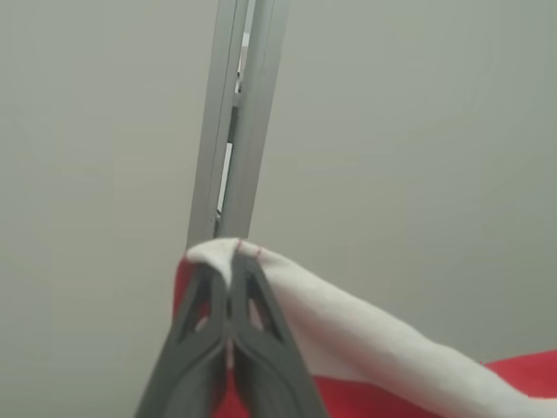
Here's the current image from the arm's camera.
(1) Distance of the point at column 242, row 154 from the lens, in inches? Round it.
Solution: 22
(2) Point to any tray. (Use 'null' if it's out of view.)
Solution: null
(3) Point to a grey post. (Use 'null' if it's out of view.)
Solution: column 246, row 61
